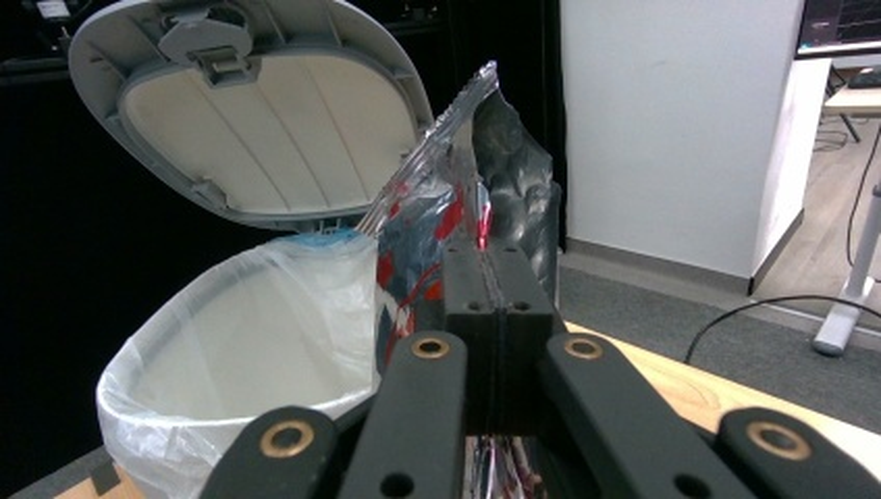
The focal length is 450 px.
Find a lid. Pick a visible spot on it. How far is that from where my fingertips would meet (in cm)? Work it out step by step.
Where the fingertips would meet: at (475, 275), depth ≈ 11.2 cm
Lid: at (258, 94), depth ≈ 25.9 cm
Ahead = object depth - fingertip depth = 25.9 - 11.2 = 14.7 cm
Right of the fingertips ≈ -11.3 cm
Down from the fingertips ≈ -9.5 cm
Total distance = √(ahead² + right² + down²) = √(14.7² + (-11.3)² + (-9.5)²) = 20.8 cm
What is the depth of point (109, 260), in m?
1.096
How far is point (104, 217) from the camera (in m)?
1.065
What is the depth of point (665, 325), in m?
1.559
